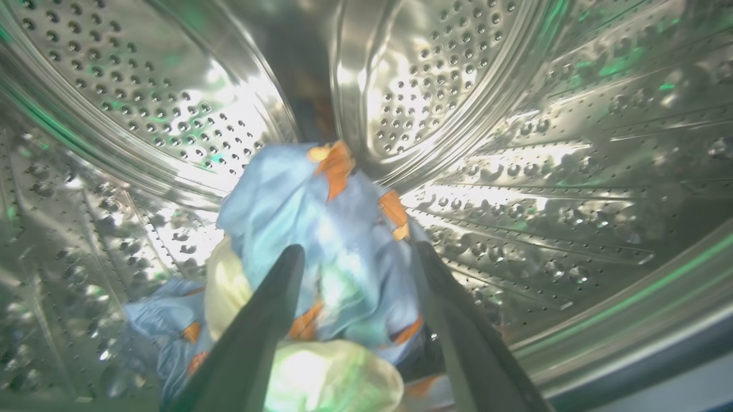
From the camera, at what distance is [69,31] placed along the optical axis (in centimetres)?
19.5

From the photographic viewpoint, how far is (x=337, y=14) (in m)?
0.221

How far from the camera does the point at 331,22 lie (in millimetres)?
223

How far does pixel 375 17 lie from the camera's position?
0.225 meters
